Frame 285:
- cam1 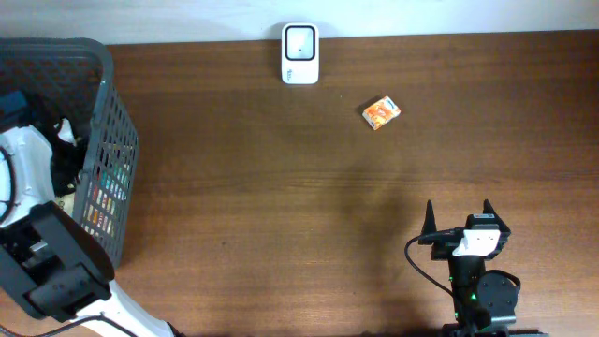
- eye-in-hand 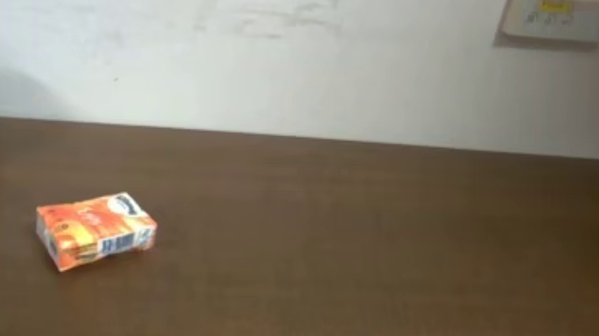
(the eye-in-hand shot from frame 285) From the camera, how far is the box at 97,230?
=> Its depth is about 371 mm.
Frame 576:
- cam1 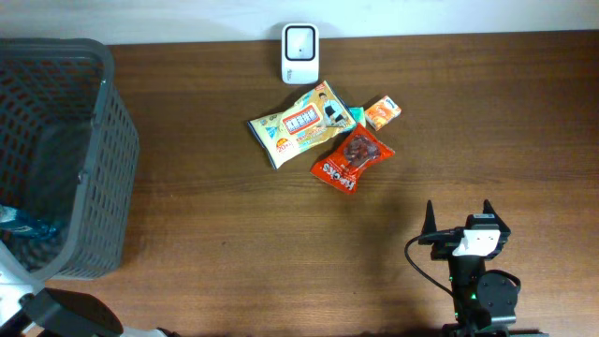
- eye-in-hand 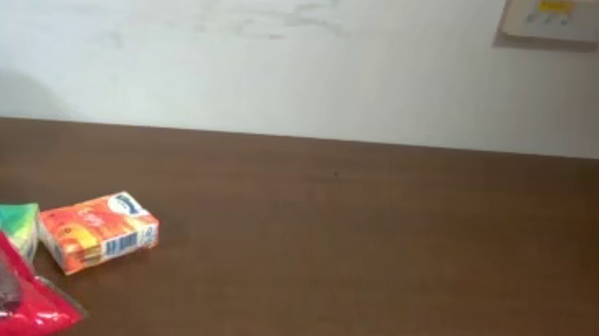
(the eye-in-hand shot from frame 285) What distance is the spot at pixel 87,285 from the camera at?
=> Approximately 356 mm.
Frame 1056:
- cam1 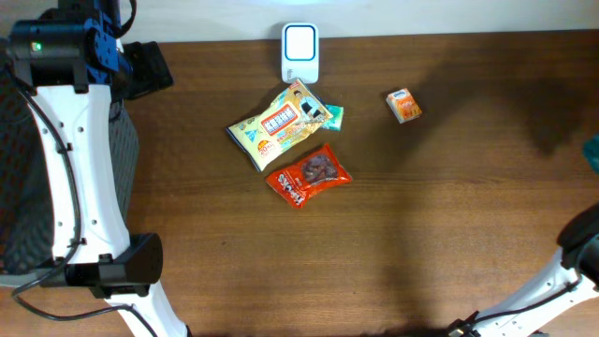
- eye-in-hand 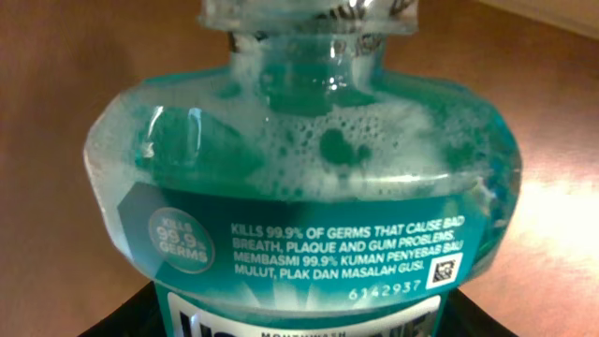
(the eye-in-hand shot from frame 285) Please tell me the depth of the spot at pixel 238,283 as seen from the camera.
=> 387 mm.
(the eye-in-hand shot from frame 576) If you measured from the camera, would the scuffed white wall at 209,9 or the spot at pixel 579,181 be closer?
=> The scuffed white wall at 209,9 is the nearer one.
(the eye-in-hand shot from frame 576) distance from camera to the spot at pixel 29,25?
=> Roughly 550 mm from the viewpoint.
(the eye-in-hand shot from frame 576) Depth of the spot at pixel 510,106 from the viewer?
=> Approximately 698 mm.
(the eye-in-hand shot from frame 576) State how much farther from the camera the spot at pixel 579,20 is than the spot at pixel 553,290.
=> Looks like 214 mm.
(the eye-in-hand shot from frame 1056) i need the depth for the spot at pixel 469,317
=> The camera is 62 mm from the spot at pixel 469,317.
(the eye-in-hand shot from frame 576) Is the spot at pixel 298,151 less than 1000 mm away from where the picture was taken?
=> Yes.
